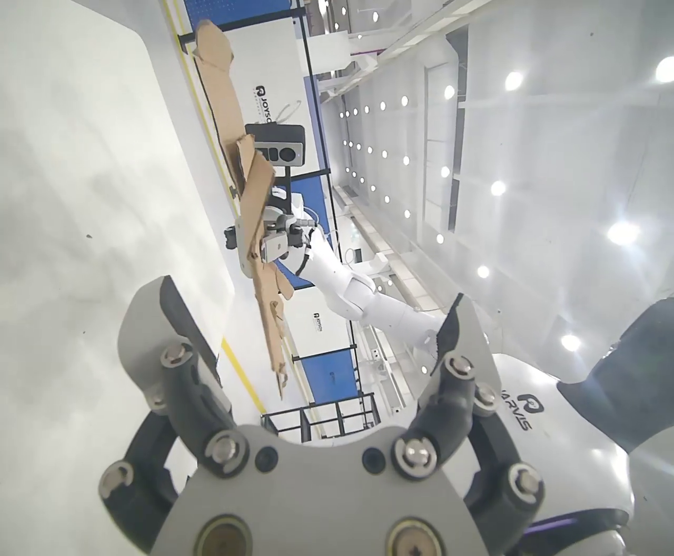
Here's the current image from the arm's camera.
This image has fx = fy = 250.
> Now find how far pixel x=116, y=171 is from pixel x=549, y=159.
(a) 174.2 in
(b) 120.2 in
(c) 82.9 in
a
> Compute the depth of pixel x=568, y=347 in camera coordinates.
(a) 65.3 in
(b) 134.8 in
b
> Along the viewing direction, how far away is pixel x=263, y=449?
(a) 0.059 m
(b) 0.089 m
a
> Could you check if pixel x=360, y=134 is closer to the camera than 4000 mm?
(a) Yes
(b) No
b
